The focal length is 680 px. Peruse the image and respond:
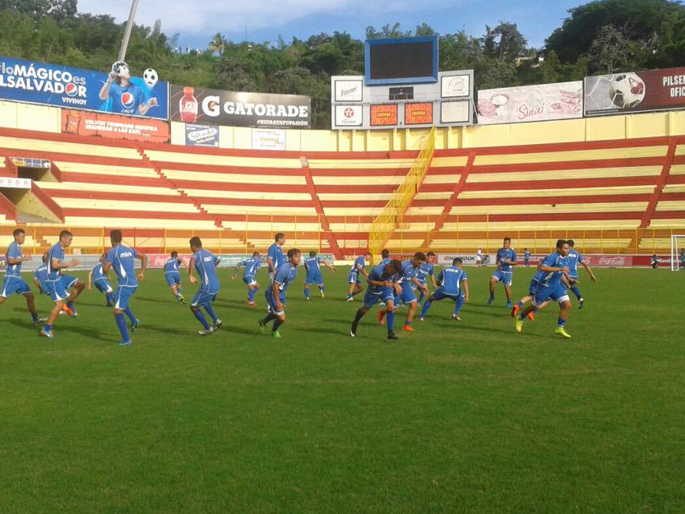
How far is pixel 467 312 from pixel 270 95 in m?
47.3

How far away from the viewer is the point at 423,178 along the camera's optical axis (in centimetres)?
5714

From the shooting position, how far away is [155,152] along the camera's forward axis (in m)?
56.3

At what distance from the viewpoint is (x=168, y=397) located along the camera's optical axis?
8.11 meters

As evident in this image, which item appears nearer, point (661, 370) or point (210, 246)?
point (661, 370)

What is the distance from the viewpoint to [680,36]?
77719mm

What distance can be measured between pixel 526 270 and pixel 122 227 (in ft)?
89.8

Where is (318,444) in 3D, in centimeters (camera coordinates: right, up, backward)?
(-22, -174, -622)

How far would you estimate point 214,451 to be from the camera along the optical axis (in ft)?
19.7

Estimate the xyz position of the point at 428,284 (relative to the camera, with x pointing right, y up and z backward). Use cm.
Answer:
(279, -91, -2195)

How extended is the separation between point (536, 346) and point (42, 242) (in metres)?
36.1

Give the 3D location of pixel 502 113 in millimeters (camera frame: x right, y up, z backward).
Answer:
(13706, 12361, -58963)

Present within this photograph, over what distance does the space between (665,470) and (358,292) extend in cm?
1642

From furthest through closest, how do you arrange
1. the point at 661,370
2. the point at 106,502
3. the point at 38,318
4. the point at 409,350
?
the point at 38,318 → the point at 409,350 → the point at 661,370 → the point at 106,502

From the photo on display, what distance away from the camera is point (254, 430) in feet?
22.0

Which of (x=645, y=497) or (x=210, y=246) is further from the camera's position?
(x=210, y=246)

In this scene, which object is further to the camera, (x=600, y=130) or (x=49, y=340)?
(x=600, y=130)

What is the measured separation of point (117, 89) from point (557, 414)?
5432 centimetres

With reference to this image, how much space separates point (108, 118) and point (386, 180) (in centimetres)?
2346

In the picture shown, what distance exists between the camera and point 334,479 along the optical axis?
5.31 metres

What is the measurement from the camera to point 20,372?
9.62m

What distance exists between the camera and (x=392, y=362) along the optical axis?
417 inches

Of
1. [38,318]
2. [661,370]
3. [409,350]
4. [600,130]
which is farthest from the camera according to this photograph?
[600,130]
